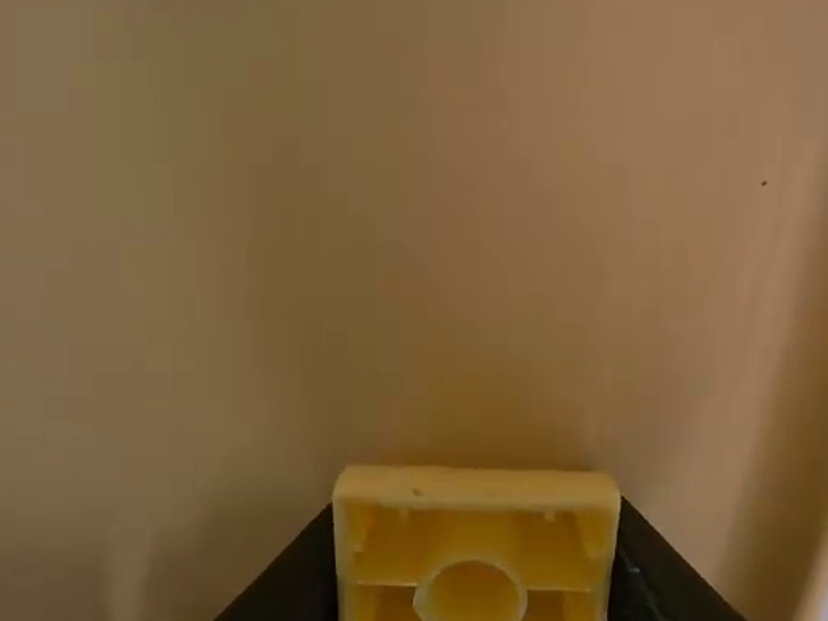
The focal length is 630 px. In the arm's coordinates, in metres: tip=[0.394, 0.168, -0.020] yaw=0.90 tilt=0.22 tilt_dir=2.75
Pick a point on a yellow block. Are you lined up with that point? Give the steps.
Yellow block: pixel (480, 537)
Where the gripper would land: (472, 528)
Offset right in the image ≈ 0.002 m
Offset up in the image ≈ 0.009 m
Image right, in the arm's axes = (cos(yaw), sin(yaw)) = (cos(0.90), sin(0.90)) = (0.622, 0.783)
Image up, in the arm's axes = (-sin(yaw), cos(yaw)) = (-0.783, 0.622)
Move = offset right × image right + offset up × image up = 0.002 × (0.622, 0.783) + 0.009 × (-0.783, 0.622) = (-0.006, 0.007) m
Goal = tip + move = (0.394, 0.168) + (-0.006, 0.007) = (0.388, 0.175) m
Distance to move = √((-0.006)² + 0.007²) = 0.009 m
Lined up (within 0.02 m)? 0.009 < 0.02, so yes
